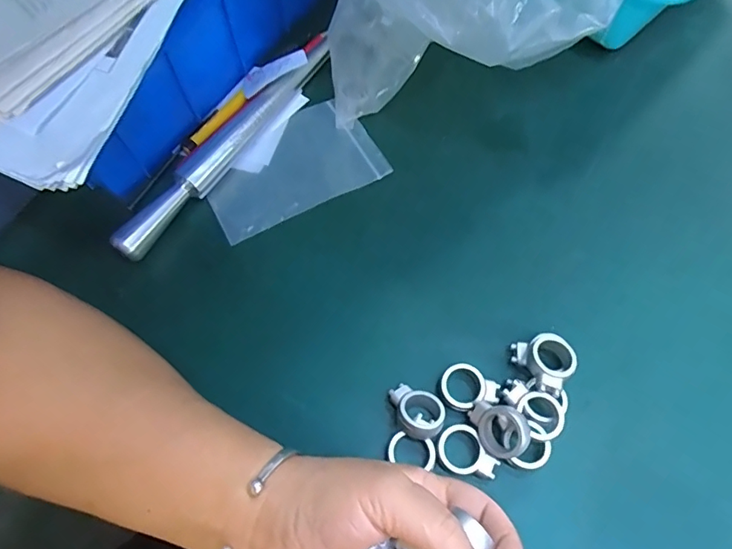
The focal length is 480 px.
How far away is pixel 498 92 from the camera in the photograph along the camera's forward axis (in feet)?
1.21

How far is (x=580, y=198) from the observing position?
1.112ft

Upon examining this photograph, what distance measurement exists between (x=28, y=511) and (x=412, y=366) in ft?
3.35

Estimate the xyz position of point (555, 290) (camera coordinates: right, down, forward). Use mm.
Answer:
(123, 10, 309)

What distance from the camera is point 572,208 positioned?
0.33m

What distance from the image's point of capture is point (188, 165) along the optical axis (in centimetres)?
31.6

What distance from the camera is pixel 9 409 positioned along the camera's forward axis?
0.699ft

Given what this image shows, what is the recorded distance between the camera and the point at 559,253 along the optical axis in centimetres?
32.0

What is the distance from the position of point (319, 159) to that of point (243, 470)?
21.2 cm

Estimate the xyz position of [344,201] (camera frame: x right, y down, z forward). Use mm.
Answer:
(-15, -51, 334)

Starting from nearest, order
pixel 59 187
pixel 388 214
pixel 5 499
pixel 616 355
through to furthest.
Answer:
pixel 59 187 → pixel 616 355 → pixel 388 214 → pixel 5 499

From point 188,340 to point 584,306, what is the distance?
250 millimetres

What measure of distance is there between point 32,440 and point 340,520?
0.466ft

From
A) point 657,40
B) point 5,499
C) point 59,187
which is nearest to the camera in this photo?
point 59,187

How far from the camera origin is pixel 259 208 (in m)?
0.33

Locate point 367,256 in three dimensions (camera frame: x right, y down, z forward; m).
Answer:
(0.001, -0.012, 0.318)

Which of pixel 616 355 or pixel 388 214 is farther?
pixel 388 214

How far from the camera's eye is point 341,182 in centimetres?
33.8

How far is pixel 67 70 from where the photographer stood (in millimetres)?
254

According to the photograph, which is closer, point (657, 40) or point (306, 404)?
point (306, 404)

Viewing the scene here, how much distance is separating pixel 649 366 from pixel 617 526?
0.09 meters

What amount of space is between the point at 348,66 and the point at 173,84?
12.7 cm

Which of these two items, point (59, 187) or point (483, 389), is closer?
point (59, 187)
